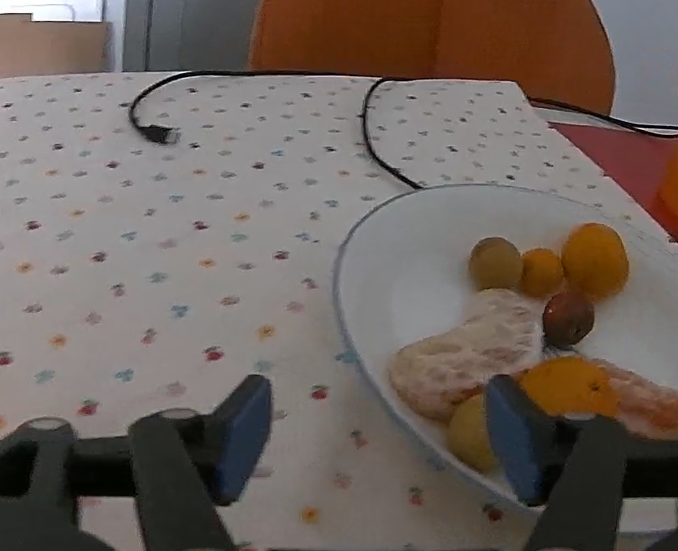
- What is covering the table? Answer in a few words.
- A white tablecloth with a small colourful print
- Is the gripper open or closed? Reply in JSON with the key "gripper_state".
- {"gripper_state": "open"}
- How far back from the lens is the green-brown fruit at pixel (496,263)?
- roughly 283 millimeters
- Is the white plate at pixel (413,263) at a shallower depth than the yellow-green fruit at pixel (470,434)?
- nope
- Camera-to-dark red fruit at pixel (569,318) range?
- roughly 259 millimeters
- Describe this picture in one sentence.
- A gripper reaches over a table towards a white plate holding small round fruits and pale pinkish pieces of food, with a black cable lying behind it.
